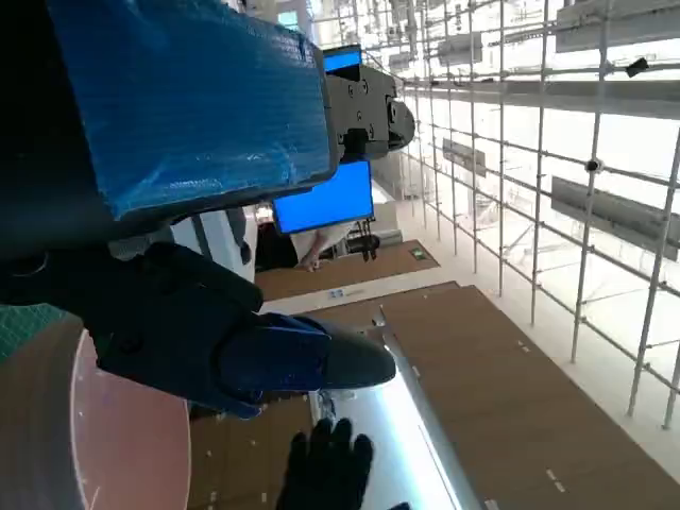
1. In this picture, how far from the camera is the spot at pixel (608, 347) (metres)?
About 2.996 m
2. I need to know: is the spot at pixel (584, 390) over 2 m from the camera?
Yes
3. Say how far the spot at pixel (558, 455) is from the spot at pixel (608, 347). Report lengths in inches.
About 47.1 in
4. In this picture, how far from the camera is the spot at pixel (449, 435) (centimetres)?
About 239.2 cm
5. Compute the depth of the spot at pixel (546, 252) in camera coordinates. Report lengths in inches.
About 140.5 in
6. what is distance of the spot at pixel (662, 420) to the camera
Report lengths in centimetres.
About 241.9 cm
